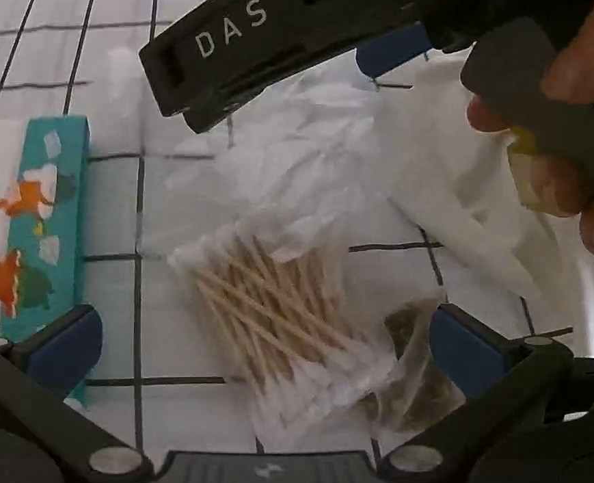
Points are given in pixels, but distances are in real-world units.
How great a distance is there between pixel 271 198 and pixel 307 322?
0.066 metres

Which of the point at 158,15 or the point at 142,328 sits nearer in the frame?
the point at 142,328

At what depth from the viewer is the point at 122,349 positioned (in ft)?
0.536

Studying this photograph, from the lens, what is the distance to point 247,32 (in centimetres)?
10.2

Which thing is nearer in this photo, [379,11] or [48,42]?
[379,11]

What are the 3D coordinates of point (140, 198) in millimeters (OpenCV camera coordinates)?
(-61, -16, 194)

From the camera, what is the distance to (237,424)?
15.8 cm

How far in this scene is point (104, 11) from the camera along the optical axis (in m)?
0.250

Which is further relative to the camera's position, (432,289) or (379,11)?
(432,289)

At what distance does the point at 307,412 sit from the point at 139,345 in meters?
0.061

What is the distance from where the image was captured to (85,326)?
11.6 cm

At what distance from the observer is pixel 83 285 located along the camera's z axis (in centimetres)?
17.0

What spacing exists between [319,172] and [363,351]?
0.091 meters

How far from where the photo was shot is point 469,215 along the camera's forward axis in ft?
0.689

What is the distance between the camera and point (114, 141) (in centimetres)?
20.6

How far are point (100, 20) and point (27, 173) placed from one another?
0.125m

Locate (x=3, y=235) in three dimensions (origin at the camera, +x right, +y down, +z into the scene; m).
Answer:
(-0.099, 0.000, 0.152)

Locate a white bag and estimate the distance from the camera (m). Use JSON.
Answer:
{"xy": [498, 183], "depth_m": 0.209}
